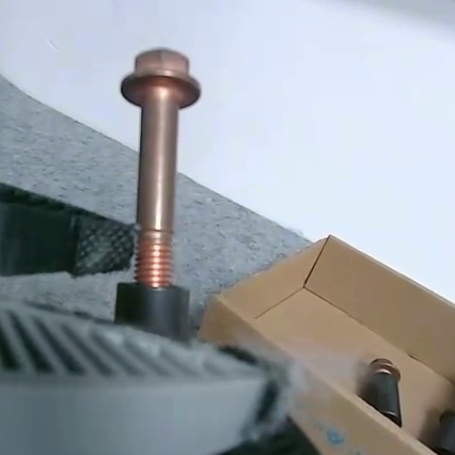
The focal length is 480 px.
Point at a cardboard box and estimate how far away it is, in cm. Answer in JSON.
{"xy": [329, 307], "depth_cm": 37.4}
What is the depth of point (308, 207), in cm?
46.9
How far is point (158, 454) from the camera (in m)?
0.07
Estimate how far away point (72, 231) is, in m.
0.12
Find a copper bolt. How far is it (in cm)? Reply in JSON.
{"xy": [161, 85], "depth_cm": 11.0}
